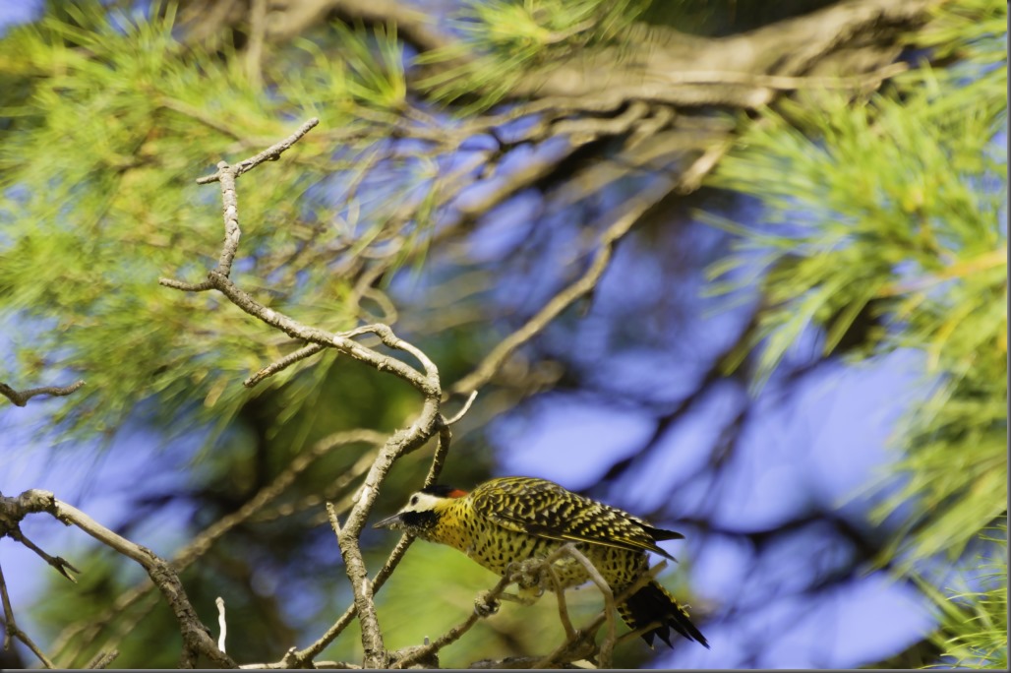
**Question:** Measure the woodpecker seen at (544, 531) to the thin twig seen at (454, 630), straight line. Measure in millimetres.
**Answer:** 245

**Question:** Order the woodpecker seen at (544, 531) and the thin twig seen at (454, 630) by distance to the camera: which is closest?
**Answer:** thin twig

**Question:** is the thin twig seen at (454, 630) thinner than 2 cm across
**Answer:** yes

